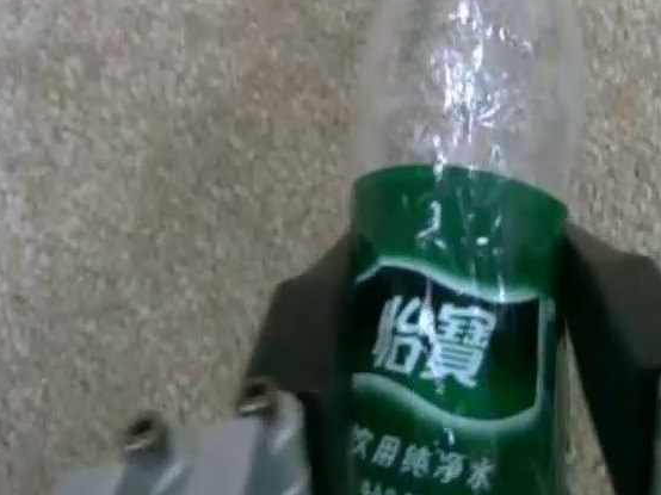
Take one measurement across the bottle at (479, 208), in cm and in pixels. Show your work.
Actual size ~ 4.4 cm
Endpoints: (352, 206), (566, 211)
Size in the image = sqrt((566 - 352)**2 + (211 - 206)**2) = 214 px
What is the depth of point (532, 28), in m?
0.128
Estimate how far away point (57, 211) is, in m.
0.161
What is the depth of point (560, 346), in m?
0.116
